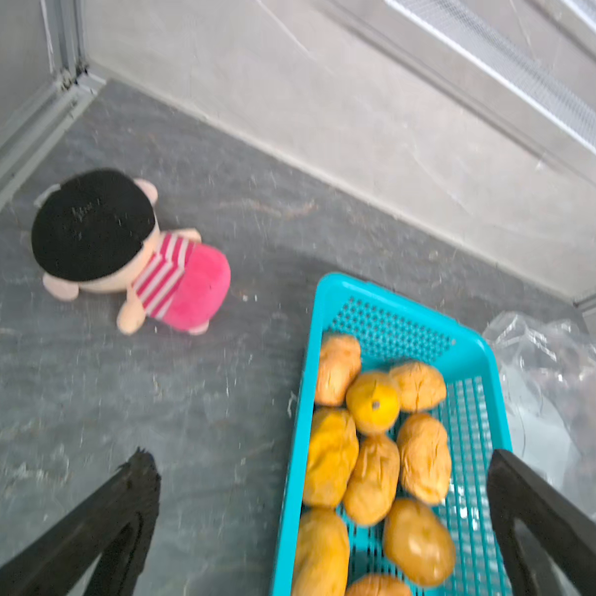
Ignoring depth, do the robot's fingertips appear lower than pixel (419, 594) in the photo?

no

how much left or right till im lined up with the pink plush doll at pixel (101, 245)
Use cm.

21.3 to the left

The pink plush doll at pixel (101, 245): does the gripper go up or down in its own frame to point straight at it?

down

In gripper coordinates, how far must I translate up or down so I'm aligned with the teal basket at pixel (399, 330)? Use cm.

15.7 down

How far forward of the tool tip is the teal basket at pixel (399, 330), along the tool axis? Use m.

0.300

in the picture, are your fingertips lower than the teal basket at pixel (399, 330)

yes

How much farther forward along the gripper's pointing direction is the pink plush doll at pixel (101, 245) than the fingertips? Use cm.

23.8

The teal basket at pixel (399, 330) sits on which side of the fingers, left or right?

right

